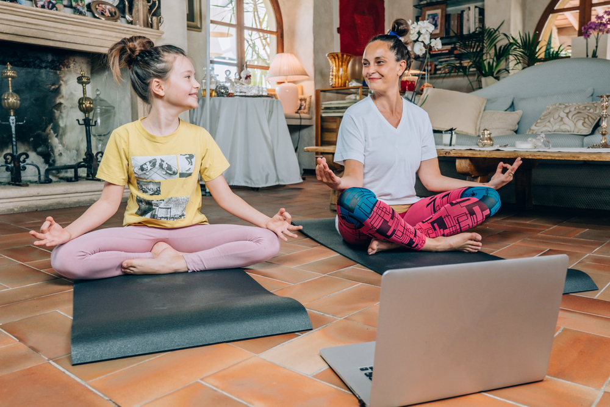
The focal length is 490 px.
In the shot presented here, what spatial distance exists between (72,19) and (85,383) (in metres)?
2.91

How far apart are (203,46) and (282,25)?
1.34 meters

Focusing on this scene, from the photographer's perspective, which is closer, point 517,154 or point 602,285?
point 602,285

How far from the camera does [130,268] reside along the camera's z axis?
58.6 inches

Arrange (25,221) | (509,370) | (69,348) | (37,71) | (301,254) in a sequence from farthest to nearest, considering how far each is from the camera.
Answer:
1. (37,71)
2. (25,221)
3. (301,254)
4. (69,348)
5. (509,370)

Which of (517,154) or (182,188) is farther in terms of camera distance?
(517,154)

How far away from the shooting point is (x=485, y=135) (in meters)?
2.69

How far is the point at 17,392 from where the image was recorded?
873 mm

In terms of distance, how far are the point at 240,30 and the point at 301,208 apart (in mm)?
2934

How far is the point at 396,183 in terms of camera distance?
1.87 metres

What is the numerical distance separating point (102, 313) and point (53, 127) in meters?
2.79

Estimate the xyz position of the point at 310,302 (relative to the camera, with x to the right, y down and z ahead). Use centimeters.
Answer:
(2, 28, 136)

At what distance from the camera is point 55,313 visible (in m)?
1.27

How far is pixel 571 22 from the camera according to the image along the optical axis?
5164 mm

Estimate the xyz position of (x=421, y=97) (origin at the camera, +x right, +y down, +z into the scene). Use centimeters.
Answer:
(93, -84, 385)

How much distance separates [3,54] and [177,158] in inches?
94.8

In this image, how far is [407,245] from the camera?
1.76 meters

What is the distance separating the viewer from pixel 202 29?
4.57 metres

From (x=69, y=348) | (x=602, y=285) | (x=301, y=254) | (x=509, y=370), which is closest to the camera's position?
(x=509, y=370)

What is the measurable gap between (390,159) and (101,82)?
9.04 ft

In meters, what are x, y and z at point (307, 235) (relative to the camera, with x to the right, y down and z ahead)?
(0.01, 0.15, 2.24)

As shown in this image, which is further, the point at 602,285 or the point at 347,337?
the point at 602,285

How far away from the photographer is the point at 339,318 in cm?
123
